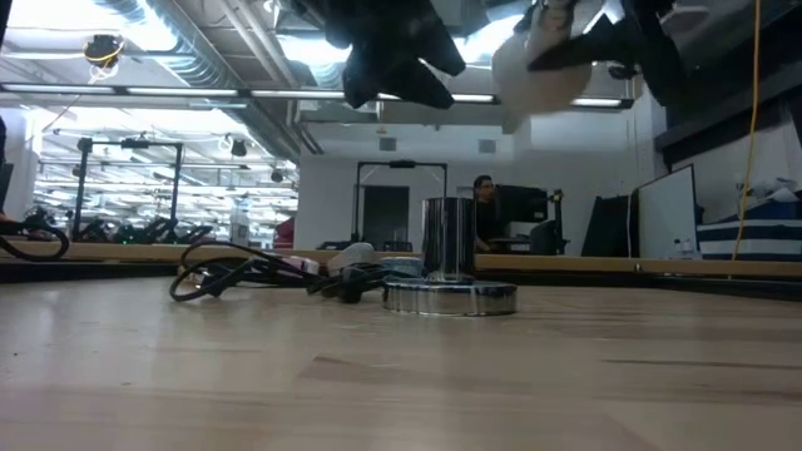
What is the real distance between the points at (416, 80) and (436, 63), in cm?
4.6
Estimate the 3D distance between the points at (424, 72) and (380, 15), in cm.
7.1
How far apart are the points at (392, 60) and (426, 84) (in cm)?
3.5
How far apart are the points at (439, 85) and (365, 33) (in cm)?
7.3
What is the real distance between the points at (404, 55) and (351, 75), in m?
0.058
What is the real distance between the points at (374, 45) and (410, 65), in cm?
3.4
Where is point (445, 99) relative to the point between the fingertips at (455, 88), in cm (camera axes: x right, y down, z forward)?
-0.5, 0.3, 1.7
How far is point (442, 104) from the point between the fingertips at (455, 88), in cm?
1.9
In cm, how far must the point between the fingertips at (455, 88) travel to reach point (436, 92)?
2.2
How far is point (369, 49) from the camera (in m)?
0.322
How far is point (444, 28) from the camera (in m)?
0.266
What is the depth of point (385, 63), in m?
0.318
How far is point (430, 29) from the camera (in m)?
0.264
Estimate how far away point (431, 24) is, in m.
0.264
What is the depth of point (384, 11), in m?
0.254
